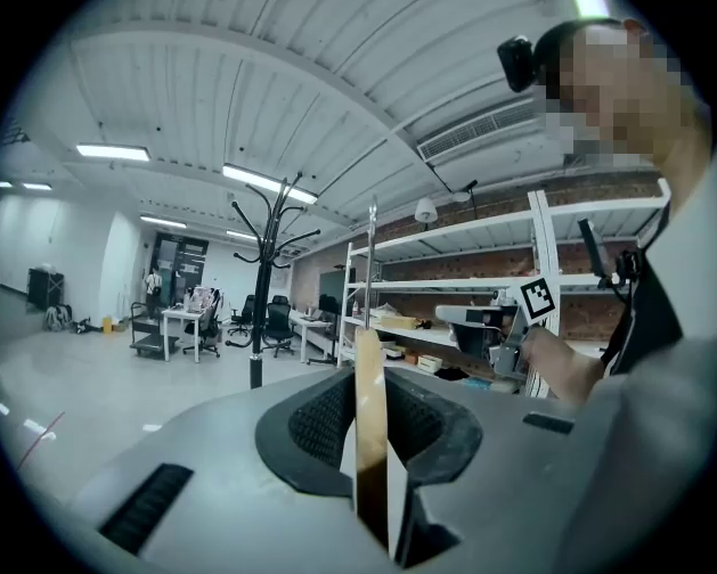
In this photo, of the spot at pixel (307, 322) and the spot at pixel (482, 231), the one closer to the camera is the spot at pixel (482, 231).
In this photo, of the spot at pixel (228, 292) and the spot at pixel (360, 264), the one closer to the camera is the spot at pixel (360, 264).
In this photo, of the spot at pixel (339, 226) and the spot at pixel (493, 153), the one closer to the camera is the spot at pixel (493, 153).
